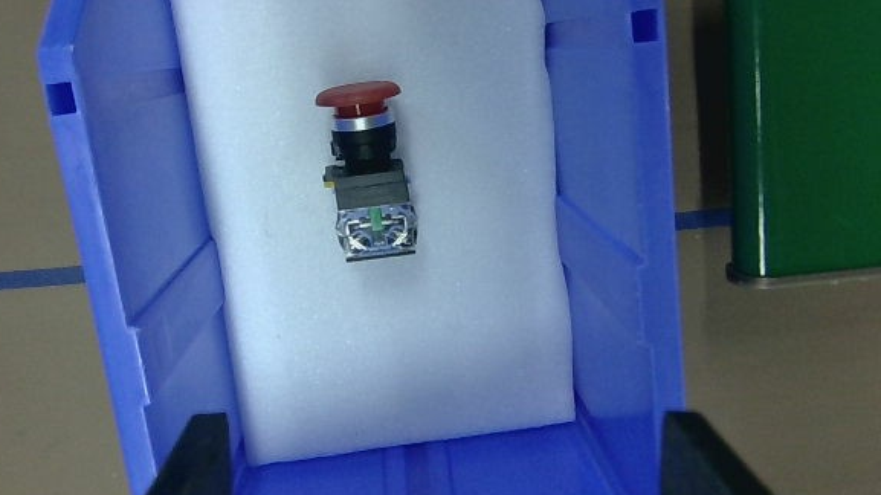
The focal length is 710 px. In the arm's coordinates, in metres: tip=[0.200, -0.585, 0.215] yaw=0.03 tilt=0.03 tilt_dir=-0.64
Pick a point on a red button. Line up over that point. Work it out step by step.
Red button: pixel (367, 174)
Where the gripper would land: (419, 253)
Error right in the picture ≈ -0.022 m
Error up in the picture ≈ 0.037 m
Picture right, in the arm's axes = (cos(yaw), sin(yaw)) = (cos(0.03), sin(0.03)) = (1.000, 0.030)
Picture up, in the arm's axes = (-sin(yaw), cos(yaw)) = (-0.030, 1.000)
Move = error right * picture right + error up * picture up = -0.022 * (1.000, 0.030) + 0.037 * (-0.030, 1.000) = (-0.023, 0.036) m
Target = tip + move = (0.200, -0.585) + (-0.023, 0.036) = (0.177, -0.549) m
Length of the move = sqrt((-0.023)^2 + 0.036^2) = 0.043 m
Already lined up (within 0.02 m)? 0.043 >= 0.02, so no
